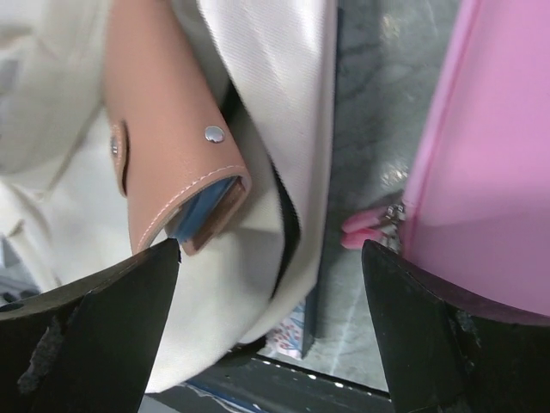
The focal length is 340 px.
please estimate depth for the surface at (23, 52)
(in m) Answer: 0.176 m.
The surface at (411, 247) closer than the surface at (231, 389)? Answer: Yes.
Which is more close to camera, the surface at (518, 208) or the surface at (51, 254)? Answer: The surface at (518, 208).
